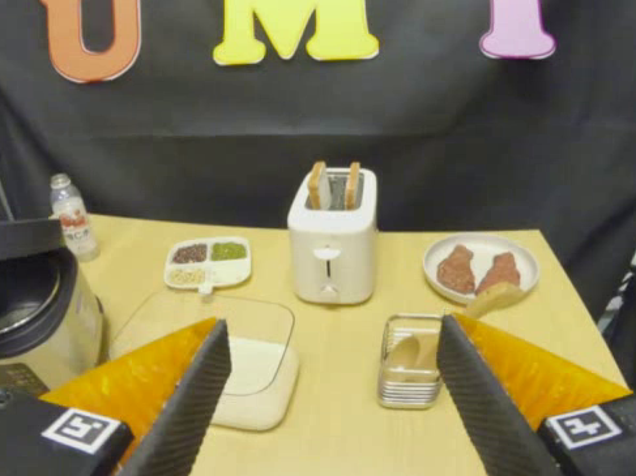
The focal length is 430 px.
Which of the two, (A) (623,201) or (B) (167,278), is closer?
(B) (167,278)

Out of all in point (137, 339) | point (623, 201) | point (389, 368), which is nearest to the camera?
point (389, 368)

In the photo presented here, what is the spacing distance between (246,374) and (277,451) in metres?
0.129

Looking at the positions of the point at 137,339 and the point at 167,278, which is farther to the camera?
the point at 167,278

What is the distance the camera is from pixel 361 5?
75.5 cm

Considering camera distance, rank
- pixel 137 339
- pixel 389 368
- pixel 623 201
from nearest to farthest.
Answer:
pixel 389 368, pixel 137 339, pixel 623 201

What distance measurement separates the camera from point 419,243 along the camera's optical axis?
0.826 m

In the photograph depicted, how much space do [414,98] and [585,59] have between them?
41.7 centimetres

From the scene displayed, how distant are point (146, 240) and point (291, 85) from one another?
1.639 ft

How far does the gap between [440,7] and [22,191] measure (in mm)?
1220

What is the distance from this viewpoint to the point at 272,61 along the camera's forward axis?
0.836 metres

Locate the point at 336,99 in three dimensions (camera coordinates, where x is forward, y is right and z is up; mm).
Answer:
(861, 39, 335)

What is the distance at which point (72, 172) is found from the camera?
0.986 metres

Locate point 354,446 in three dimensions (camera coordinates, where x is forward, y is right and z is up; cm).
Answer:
(43.0, 3.9, -27.7)

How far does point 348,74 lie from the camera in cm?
83.0

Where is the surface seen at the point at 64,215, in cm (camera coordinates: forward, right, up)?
(72.5, -49.8, 2.7)

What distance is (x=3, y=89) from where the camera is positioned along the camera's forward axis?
83.0 centimetres

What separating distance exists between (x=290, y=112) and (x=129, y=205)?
510 millimetres

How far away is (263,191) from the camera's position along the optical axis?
3.233 ft

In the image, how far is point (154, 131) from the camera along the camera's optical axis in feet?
3.038

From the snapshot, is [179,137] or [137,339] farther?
[179,137]

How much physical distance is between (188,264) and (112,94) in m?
0.522

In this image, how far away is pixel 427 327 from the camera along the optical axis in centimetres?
49.3
